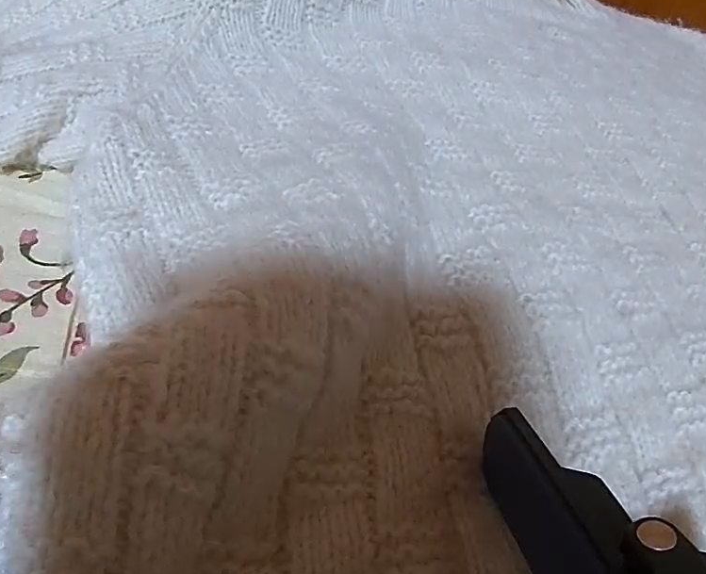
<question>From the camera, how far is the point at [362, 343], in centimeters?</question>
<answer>12.2 cm</answer>
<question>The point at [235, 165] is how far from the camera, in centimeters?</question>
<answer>15.5 cm</answer>
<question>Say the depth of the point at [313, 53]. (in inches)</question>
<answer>8.1 in</answer>
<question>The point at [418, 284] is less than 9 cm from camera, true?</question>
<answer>no</answer>
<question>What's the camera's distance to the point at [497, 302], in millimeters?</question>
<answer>143 mm</answer>
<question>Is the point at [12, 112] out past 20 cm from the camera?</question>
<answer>no</answer>
